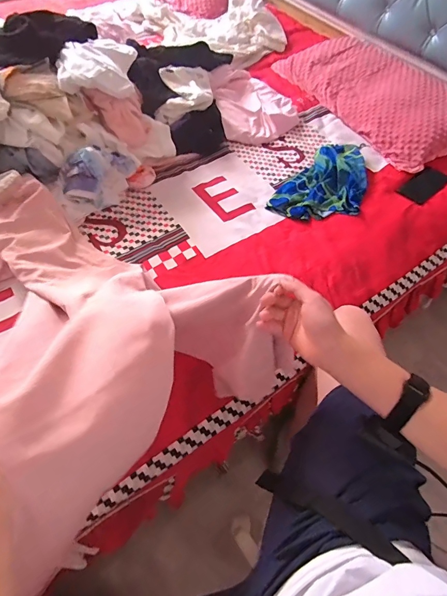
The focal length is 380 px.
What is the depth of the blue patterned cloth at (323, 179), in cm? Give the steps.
Opposite edges: (274, 192), (366, 191)
Actual size: about 25.6 cm
Size in the image = sqrt((366 - 274)^2 + (192 - 191)^2) = 92 px
Depth = focal length * actual size / size in the image = 380 * 25.6 / 92 = 105.7 cm
